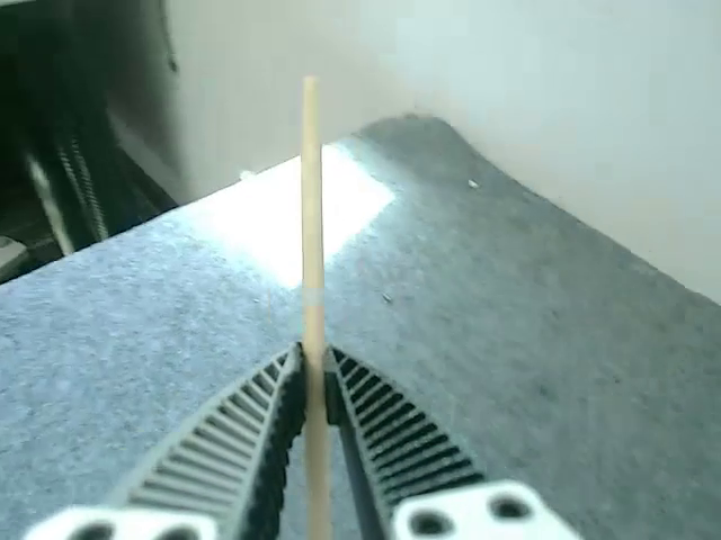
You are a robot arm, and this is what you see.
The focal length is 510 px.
[INFO] closer: the spot at pixel (524, 475) or the spot at pixel (388, 195): the spot at pixel (524, 475)
[INFO] the spot at pixel (78, 311) depth value: 30.3 centimetres
[INFO] the spot at pixel (586, 451) to the spot at pixel (575, 437) straight line: 1.0 centimetres
